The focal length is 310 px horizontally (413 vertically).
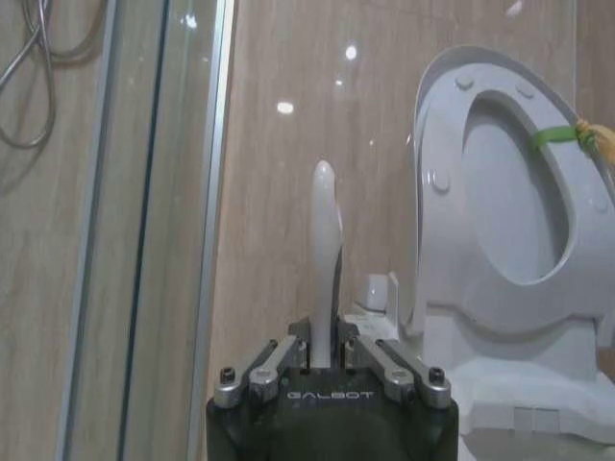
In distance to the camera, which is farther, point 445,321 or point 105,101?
point 445,321

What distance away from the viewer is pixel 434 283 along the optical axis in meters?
0.525

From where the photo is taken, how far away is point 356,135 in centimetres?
91.7

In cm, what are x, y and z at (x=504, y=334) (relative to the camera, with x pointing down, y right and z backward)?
(13.5, 34.6, -55.7)

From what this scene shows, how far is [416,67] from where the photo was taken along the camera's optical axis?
0.957 metres

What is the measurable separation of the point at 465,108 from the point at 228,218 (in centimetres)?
61.6

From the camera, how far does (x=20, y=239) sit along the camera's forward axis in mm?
781

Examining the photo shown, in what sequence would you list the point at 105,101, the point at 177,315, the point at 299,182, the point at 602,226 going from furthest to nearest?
the point at 299,182
the point at 177,315
the point at 602,226
the point at 105,101

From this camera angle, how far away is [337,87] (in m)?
0.926

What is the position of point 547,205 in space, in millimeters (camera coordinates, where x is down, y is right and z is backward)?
(-45, 469, -614)

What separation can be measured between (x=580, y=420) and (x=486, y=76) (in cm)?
50.8

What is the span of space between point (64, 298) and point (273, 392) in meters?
0.896

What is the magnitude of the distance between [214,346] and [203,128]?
0.438 meters

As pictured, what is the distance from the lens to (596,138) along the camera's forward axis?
1.929 feet

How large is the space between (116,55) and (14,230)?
65.8cm

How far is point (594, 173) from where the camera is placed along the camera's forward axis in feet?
1.922

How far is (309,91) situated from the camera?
3.008 feet

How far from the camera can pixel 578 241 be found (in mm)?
541

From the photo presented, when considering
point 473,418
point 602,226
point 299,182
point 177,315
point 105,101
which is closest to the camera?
point 105,101

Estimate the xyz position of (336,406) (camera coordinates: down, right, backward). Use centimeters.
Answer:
(4.8, 0.9, -11.6)

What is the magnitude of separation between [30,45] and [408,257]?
101.3 cm

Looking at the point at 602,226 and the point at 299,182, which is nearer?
the point at 602,226

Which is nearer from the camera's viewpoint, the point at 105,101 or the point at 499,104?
the point at 105,101
